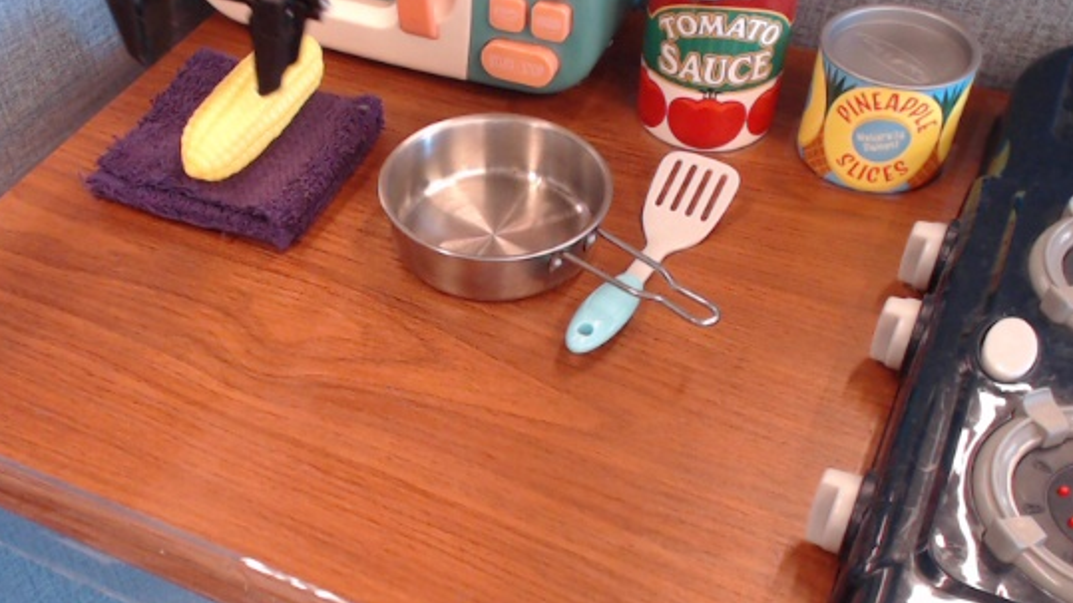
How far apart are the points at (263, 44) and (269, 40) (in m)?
0.004
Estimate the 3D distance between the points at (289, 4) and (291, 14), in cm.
0.6
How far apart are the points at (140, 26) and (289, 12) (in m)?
0.069
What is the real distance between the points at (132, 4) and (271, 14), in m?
0.062
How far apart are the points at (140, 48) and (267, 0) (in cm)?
7.2
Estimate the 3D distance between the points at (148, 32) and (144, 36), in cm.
0.4
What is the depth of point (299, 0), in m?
0.470
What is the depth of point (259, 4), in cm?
46.5
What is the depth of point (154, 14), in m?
0.504
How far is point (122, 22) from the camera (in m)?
0.494
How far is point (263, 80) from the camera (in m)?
0.495
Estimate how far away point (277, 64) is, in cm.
48.6
